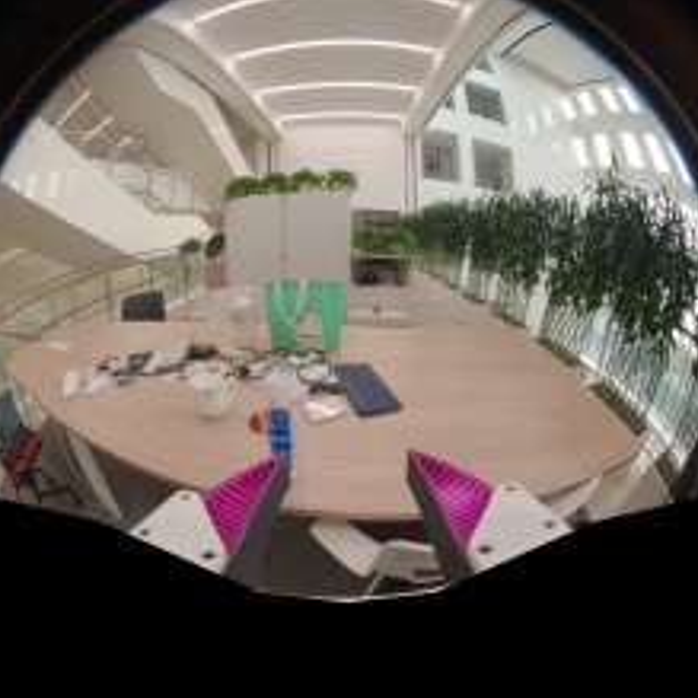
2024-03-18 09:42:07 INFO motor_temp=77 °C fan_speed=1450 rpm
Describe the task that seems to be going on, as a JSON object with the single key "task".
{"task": "using a gripper to pick up or tidy items on a cluttered table"}

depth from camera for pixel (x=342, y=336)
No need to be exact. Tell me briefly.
Close to 1.23 meters.

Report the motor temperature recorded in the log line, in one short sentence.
The motor temperature was 77 °C.

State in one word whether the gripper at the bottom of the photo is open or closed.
Open

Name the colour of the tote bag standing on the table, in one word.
Green

